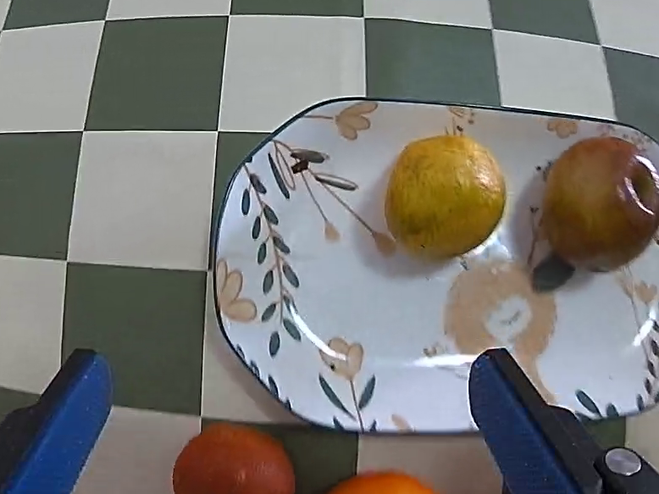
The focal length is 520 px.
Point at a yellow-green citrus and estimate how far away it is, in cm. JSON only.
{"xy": [445, 197], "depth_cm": 20.2}
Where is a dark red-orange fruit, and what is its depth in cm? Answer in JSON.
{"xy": [234, 476], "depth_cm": 19.0}
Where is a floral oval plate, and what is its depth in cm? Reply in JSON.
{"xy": [369, 356], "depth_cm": 23.8}
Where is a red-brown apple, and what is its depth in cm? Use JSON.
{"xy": [604, 201], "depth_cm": 19.5}
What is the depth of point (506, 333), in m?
0.238
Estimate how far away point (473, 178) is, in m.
0.202
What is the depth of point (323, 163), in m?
0.254
